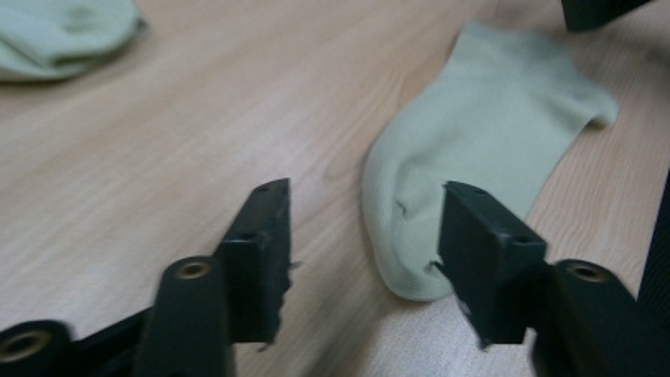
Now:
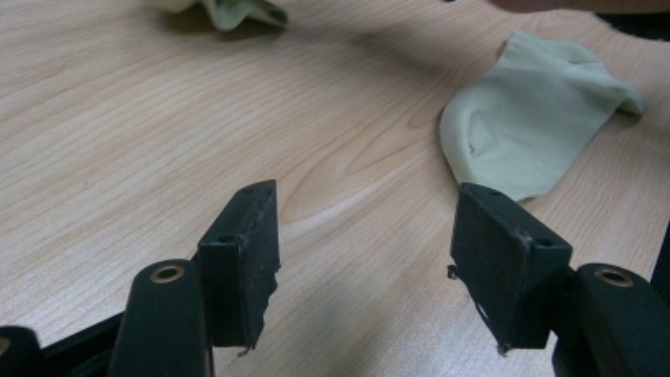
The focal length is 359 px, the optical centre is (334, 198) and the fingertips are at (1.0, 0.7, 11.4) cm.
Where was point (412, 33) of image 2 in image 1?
[340, 31]
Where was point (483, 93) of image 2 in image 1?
[419, 127]
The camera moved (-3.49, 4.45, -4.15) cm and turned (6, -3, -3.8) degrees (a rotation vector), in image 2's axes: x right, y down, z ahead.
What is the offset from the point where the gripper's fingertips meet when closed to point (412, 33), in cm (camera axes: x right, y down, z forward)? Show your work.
In image 1: (340, 31)
Lens distortion: small
Corrected for the turn = (340, 31) rotated by (-6, 3, 3.8) degrees = (368, 76)
Parallax in x = 368 - 412 = -44 px
Pixels from centre = 368 - 334 = 34 px
Depth = (focal length * move right - pixels from centre * move ahead) / parallax = (359 * (-3.49) - 34 * (-4.15)) / (-44) = (-1252.91 - (-141.1)) / (-44) = -1111.81 / (-44) = 25.3 cm
Right of the camera = (x - centre x) * depth / focal length = (412 - 334) * 25.3 / 359 = 5.5 cm
Down from the camera = (y - centre y) * depth / focal length = (33 - 198) * 25.3 / 359 = -11.6 cm
From the fingertips = (right, down, depth) - fingertips = (5.5, -11.6, 25.3) - (1.0, 0.7, 11.4) = (4.5, -12.3, 13.9) cm
Would the fingertips close on that exact spot? no
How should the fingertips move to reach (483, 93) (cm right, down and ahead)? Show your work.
In image 1: (419, 127)
Lens distortion: small
Corrected for the turn = (419, 127) rotated by (-6, 3, 3.8) degrees = (441, 171)
Parallax in y = 171 - 93 = 78 px
Pixels from centre = 171 - 198 = -27 px
Depth = (focal length * move down - pixels from centre * move ahead) / parallax = (359 * 4.45 - (-27) * (-4.15)) / 78 = (1597.55 - 112.05) / 78 = 1485.5 / 78 = 19.0 cm
Right of the camera = (x - centre x) * depth / focal length = (483 - 334) * 19.0 / 359 = 7.9 cm
Down from the camera = (y - centre y) * depth / focal length = (93 - 198) * 19.0 / 359 = -5.6 cm
From the fingertips = (right, down, depth) - fingertips = (7.9, -5.6, 19.0) - (1.0, 0.7, 11.4) = (6.9, -6.3, 7.6) cm
Would the fingertips close on that exact spot? no
